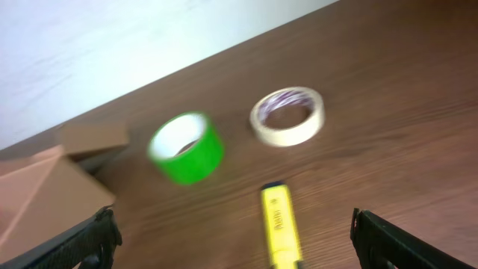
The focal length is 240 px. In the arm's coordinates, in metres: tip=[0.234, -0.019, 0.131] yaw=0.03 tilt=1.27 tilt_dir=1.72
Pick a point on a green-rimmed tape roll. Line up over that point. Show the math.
Green-rimmed tape roll: at (188, 165)
Spot straight below the gripper: below the image
Gap right in the image ~ -0.105 m
Gap up in the image ~ 0.144 m
Image right, in the arm's axes = (cos(yaw), sin(yaw)) = (cos(0.03), sin(0.03)) = (1.000, 0.030)
Image up, in the arm's axes = (-sin(yaw), cos(yaw)) = (-0.030, 1.000)
Move = gap right * image right + gap up * image up = -0.105 * (1.000, 0.030) + 0.144 * (-0.030, 1.000) = (-0.109, 0.141) m
New position = tip + move = (0.234, -0.019) + (-0.109, 0.141) = (0.125, 0.122) m
Distance to move = sqrt((-0.109)**2 + 0.141**2) = 0.178 m
Lined up before moving (within 0.02 m)? 0.178 >= 0.02, so no
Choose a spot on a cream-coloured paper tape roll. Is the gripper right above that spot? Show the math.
Cream-coloured paper tape roll: at (294, 96)
Spot straight below the gripper: below the image
Gap right in the image ~ 0.038 m
Gap up in the image ~ 0.247 m
Image right, in the arm's axes = (cos(yaw), sin(yaw)) = (cos(0.03), sin(0.03)) = (1.000, 0.030)
Image up, in the arm's axes = (-sin(yaw), cos(yaw)) = (-0.030, 1.000)
Move = gap right * image right + gap up * image up = 0.038 * (1.000, 0.030) + 0.247 * (-0.030, 1.000) = (0.031, 0.248) m
New position = tip + move = (0.234, -0.019) + (0.031, 0.248) = (0.265, 0.229) m
Distance to move = sqrt(0.031**2 + 0.248**2) = 0.250 m
Lined up (within 0.02 m)? 0.250 >= 0.02, so no
